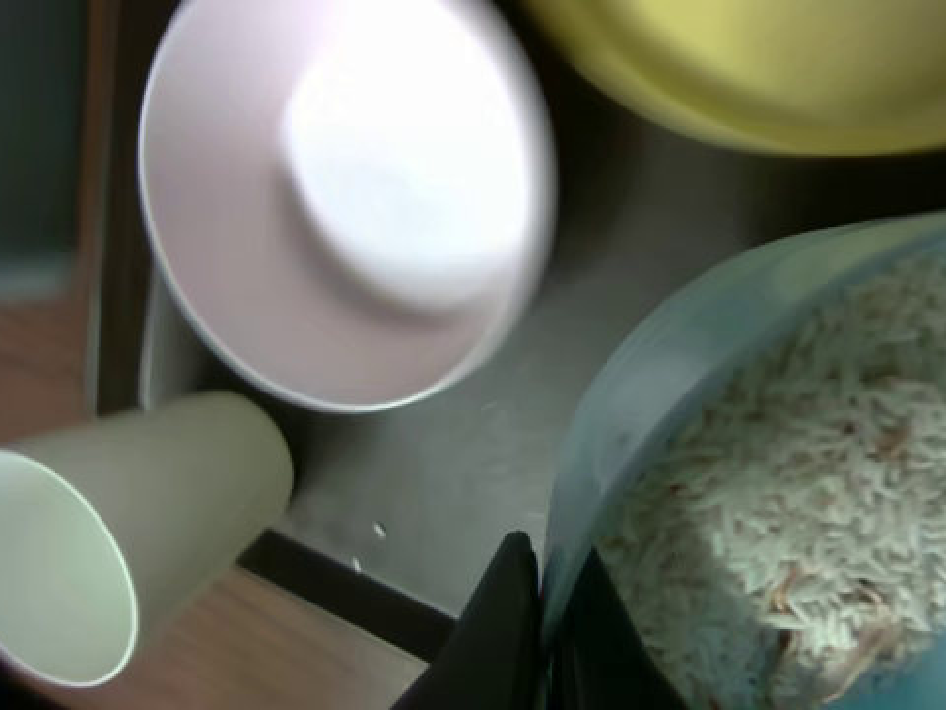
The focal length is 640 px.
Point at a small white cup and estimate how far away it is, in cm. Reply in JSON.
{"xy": [95, 496], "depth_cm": 17.3}
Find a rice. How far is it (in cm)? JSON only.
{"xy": [816, 525], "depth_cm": 12.8}
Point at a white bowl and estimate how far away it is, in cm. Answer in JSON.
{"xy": [353, 283], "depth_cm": 22.2}
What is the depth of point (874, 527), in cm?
12.8
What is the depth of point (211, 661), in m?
0.297
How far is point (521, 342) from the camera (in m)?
0.213
